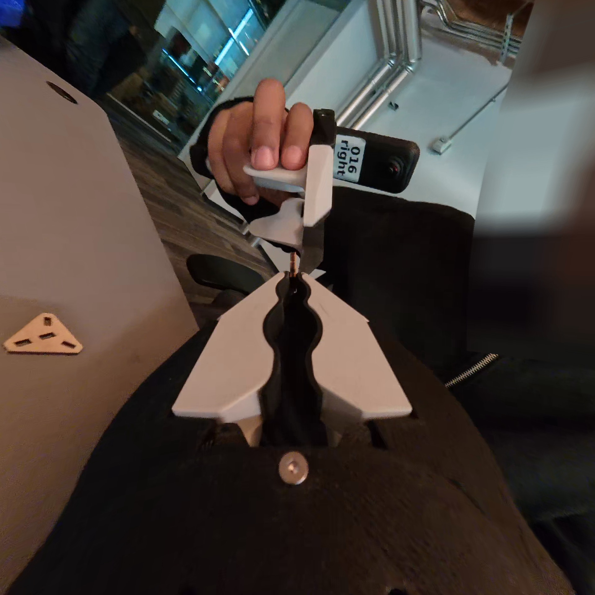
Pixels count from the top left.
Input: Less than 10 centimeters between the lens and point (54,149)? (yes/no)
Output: no
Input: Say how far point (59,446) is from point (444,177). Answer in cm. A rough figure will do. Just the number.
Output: 294
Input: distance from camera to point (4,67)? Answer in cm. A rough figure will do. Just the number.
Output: 29
